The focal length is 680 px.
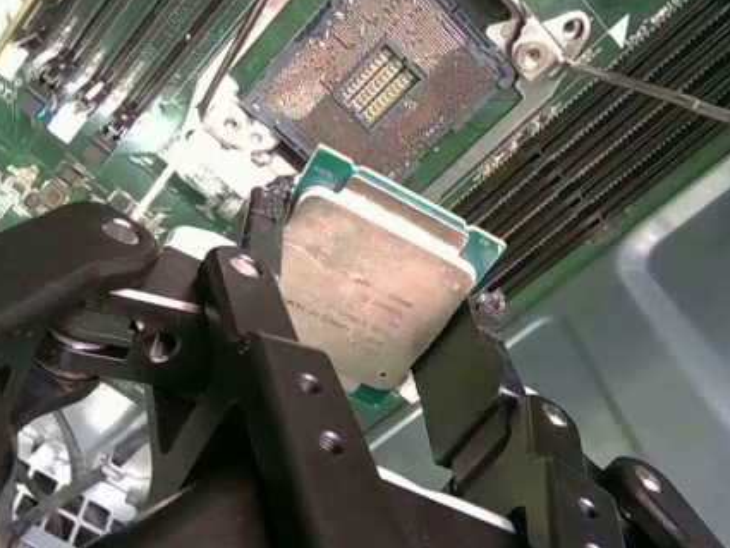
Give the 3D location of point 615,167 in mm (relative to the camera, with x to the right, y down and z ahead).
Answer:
(74, -31, 209)

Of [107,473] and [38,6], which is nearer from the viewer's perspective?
[38,6]

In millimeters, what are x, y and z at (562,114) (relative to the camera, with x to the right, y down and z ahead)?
(56, -46, 202)

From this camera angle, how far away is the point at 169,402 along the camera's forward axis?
0.110 m

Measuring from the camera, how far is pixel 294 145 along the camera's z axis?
7.76 inches

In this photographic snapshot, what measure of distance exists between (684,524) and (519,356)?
12.2cm

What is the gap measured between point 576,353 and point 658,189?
0.057m

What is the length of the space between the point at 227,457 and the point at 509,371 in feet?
0.211

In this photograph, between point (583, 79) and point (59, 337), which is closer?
point (59, 337)

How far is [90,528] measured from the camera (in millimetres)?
268

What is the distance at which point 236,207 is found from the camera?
21.0 centimetres

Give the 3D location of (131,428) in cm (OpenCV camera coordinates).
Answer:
(-9.7, 6.4, 27.2)

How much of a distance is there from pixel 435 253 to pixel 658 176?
0.102 metres

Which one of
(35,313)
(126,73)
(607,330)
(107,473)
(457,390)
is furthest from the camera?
(107,473)

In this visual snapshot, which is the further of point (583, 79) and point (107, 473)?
point (107, 473)

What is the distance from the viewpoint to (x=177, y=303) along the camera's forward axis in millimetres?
109

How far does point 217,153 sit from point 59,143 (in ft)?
0.157

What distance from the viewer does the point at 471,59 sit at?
0.624ft

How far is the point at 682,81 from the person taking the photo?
19.8 cm

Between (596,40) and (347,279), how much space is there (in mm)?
104

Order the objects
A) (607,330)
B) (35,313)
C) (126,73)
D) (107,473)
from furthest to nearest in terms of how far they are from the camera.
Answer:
(107,473), (607,330), (126,73), (35,313)

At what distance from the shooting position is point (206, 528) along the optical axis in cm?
6.7

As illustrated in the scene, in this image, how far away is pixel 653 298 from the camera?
203 mm
